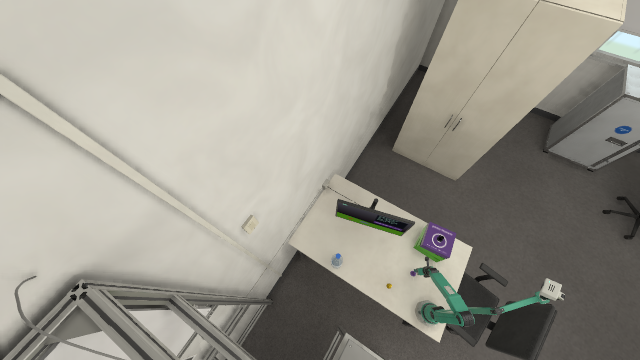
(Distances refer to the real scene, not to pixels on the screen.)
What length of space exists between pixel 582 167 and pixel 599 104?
0.930 meters

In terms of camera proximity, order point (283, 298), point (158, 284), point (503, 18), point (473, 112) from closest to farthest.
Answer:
point (158, 284), point (503, 18), point (473, 112), point (283, 298)

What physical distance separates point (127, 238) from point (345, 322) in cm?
236.8

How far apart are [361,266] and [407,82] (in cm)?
309.5

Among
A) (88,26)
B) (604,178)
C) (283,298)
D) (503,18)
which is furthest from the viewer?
(604,178)

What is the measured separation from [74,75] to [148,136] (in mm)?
181

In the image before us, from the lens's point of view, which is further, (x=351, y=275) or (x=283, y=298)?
(x=283, y=298)

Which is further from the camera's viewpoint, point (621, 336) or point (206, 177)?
point (621, 336)

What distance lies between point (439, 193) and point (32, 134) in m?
3.379

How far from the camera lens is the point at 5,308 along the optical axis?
49.1cm

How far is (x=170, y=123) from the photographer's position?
0.611 metres

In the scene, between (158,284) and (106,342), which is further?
(158,284)

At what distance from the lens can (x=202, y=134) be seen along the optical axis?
71.8 centimetres

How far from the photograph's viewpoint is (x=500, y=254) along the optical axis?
2772mm

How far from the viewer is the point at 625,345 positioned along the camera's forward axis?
93.40 inches

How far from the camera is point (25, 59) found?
0.357 meters

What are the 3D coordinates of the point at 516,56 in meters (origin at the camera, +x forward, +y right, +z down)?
(1.785, 1.429, -0.898)

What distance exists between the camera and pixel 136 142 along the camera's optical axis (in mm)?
559

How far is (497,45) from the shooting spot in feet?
5.892

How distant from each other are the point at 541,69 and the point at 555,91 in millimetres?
2276

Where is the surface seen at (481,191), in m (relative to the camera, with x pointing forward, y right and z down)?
(3.125, 2.057, 0.146)

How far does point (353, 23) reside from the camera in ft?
4.013

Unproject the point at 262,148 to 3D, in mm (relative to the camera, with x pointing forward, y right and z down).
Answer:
(1047, -245, -134)
